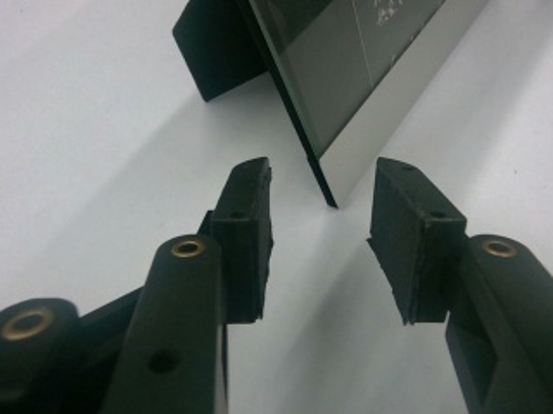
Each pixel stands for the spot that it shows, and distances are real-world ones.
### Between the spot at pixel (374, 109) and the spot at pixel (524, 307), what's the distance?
0.103 m

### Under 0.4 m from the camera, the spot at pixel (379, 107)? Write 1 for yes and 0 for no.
1

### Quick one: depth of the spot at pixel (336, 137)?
0.132 m

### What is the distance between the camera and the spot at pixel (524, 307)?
0.058 m

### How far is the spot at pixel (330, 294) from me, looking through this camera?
0.133 m

